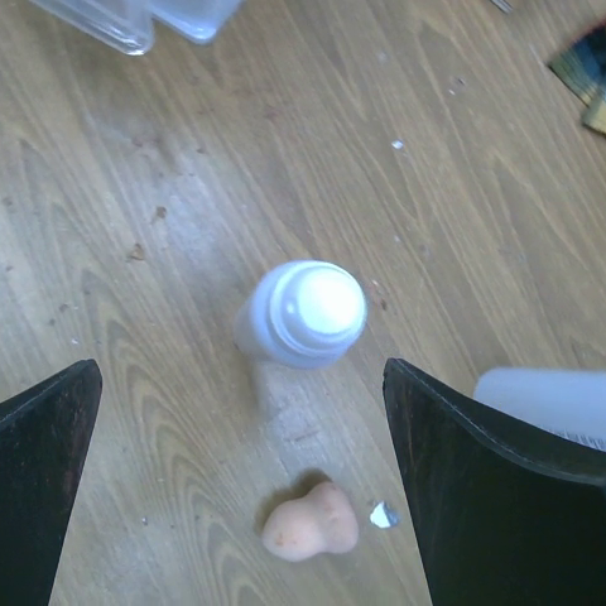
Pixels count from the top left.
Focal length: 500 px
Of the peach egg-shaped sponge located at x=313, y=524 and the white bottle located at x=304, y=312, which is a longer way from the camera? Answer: peach egg-shaped sponge
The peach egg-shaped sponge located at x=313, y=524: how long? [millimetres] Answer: 53
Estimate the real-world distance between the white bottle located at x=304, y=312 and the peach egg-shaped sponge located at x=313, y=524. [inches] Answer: 6.4
